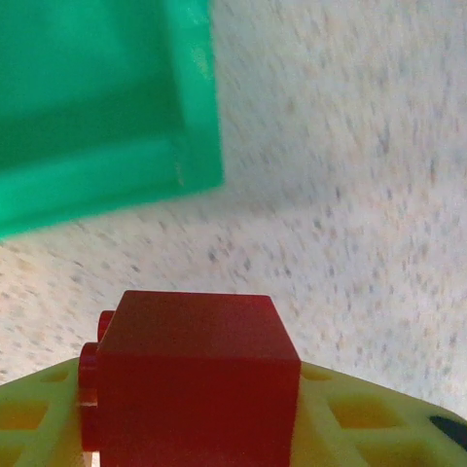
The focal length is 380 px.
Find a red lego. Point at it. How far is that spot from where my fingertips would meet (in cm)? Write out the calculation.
Where the fingertips would meet: pixel (185, 378), depth ≈ 9.3 cm
Red lego: pixel (190, 377), depth ≈ 7.2 cm
Ahead = object depth − fingertip depth = 7.2 − 9.3 = -2.1 cm
Right of the fingertips ≈ 0.1 cm
Down from the fingertips ≈ -0.8 cm
Distance = √(ahead² + right² + down²) = √((-2.1)² + 0.1² + (-0.8)²) = 2.2 cm
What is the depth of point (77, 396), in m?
0.072
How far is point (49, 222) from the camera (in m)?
0.146
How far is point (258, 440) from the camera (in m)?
0.074
